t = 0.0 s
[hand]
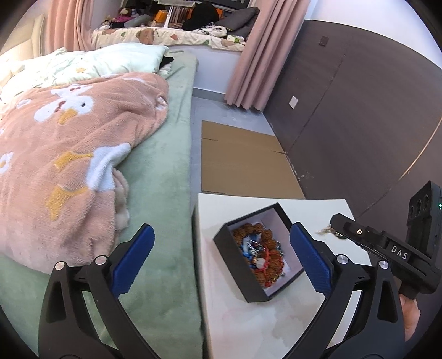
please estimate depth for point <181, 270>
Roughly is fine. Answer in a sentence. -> Relative to the camera, point <181, 270> sits at a depth of 21 cm.
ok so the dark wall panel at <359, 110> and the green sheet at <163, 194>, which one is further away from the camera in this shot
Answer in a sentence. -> Comparing the green sheet at <163, 194> and the dark wall panel at <359, 110>, the more distant object is the dark wall panel.
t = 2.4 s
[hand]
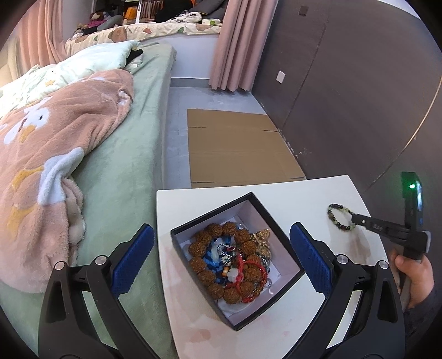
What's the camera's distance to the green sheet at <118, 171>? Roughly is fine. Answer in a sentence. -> The distance from the camera to the green sheet at <118, 171> is 25 cm.
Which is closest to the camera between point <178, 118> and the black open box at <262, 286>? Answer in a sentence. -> Comparing how far point <178, 118> and the black open box at <262, 286> are from the camera, the nearer is the black open box at <262, 286>.
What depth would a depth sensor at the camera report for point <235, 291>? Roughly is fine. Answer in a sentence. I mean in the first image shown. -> The distance between the lens and point <235, 291> is 21 cm.
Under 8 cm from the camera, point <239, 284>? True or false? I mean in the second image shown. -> False.
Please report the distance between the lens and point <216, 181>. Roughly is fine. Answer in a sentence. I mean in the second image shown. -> The scene depth at point <216, 181> is 84 cm.
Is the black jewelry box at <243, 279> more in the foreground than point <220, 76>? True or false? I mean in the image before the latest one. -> True.
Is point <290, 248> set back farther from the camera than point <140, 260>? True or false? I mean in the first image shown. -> True.
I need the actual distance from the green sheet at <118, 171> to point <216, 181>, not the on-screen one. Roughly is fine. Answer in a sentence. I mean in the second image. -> The vector from the green sheet at <118, 171> to point <216, 181> has a length of 61 cm.
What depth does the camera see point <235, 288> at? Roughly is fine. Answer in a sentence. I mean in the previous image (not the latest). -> The photo places point <235, 288> at a depth of 21 cm.
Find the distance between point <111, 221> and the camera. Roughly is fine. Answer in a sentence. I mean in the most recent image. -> Relative to the camera, point <111, 221> sits at a depth of 20 cm.
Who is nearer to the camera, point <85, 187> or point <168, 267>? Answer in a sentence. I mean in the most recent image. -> Comparing how far point <85, 187> and point <168, 267> are from the camera, the nearer is point <168, 267>.
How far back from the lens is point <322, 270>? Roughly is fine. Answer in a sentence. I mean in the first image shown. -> The range from the camera to point <322, 270> is 6 cm.
